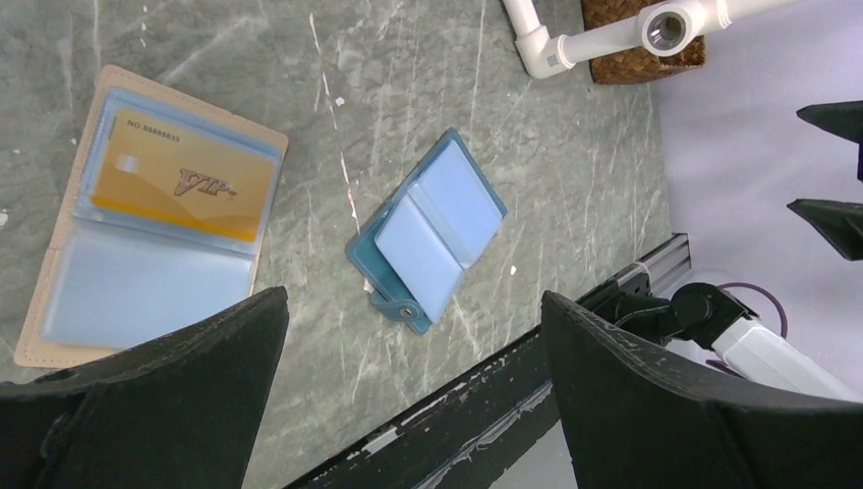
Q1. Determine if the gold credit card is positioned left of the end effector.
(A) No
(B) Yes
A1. B

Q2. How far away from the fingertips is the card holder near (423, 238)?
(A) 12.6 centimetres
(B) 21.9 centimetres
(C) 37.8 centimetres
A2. B

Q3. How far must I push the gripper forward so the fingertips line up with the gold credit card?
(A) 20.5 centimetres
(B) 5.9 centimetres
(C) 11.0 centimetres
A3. C

